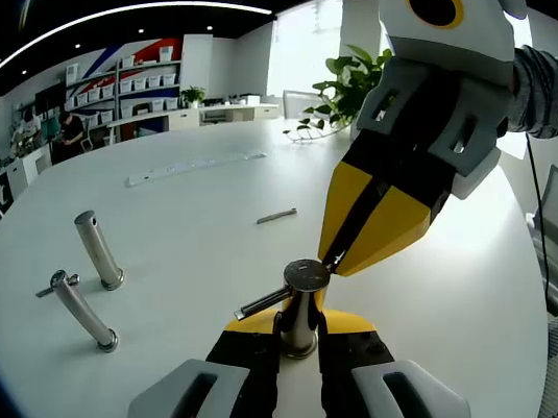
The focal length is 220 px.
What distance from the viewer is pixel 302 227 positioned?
0.774 feet

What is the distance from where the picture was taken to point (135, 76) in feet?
11.247

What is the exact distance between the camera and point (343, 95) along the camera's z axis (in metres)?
0.622

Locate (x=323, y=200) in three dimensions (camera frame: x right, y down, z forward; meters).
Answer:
(0.060, -0.011, 0.294)

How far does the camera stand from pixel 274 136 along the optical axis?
27.53 inches

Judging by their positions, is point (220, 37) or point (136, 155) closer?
point (136, 155)

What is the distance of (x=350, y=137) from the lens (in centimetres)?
71.9

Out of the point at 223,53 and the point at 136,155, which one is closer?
the point at 136,155

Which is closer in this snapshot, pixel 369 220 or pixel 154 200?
pixel 369 220

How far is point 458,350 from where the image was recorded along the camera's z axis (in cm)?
9.4

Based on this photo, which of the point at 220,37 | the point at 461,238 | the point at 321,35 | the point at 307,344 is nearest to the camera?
the point at 307,344

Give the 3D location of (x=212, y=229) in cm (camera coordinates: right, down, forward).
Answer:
(-7.1, 2.2, 22.5)

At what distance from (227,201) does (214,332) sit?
18.3 cm

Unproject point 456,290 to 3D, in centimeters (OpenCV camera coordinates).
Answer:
(16.4, 7.6, 14.7)

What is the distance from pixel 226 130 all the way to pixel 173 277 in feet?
2.387

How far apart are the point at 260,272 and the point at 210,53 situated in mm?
5777

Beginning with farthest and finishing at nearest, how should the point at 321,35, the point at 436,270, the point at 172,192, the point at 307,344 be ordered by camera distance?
1. the point at 321,35
2. the point at 172,192
3. the point at 436,270
4. the point at 307,344

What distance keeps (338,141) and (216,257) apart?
0.632 metres

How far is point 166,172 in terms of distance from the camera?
0.376 meters

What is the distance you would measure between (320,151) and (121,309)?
20.73 inches

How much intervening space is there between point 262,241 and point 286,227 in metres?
0.035

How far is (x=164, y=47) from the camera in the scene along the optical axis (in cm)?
344.1

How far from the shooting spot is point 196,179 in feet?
1.136
